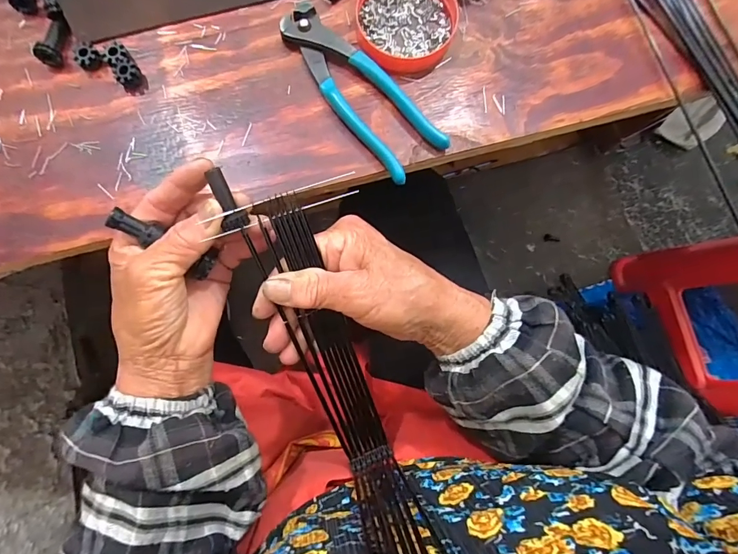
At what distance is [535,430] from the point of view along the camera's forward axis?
10.29 inches

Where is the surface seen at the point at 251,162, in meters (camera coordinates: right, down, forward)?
(-0.092, -0.090, 0.307)

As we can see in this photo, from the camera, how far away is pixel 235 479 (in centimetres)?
25.6

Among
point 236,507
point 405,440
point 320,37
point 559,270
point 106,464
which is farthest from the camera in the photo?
point 559,270

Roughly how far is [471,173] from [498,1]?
2.648ft

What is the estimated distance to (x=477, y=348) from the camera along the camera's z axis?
0.868 ft

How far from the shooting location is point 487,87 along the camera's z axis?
0.331m

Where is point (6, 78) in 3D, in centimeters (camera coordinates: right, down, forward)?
(-28.9, -15.9, 30.2)

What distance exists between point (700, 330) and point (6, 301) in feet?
5.603

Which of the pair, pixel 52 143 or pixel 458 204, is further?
pixel 458 204

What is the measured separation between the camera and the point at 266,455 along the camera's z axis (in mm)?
423

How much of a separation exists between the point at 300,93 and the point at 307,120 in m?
0.023

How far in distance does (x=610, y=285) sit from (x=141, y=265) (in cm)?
118.2

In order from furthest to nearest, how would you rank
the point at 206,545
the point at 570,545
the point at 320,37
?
1. the point at 320,37
2. the point at 206,545
3. the point at 570,545

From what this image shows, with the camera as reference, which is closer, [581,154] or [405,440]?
[405,440]

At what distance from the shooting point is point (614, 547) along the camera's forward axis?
182 millimetres

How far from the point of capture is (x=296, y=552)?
8.28 inches

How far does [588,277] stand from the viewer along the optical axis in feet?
3.682

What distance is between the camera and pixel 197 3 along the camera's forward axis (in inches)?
12.89

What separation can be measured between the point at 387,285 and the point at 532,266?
982 millimetres

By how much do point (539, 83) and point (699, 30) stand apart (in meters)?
0.143

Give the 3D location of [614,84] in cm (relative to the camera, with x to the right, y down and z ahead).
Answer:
(19.9, -15.8, 34.1)

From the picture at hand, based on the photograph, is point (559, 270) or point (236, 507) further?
point (559, 270)
